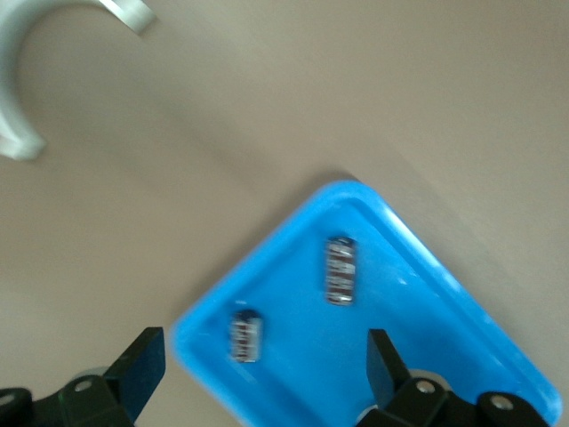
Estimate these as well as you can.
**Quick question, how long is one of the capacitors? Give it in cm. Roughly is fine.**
5 centimetres

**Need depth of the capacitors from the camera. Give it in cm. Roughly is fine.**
34 centimetres

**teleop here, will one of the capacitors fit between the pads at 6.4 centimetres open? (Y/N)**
Y

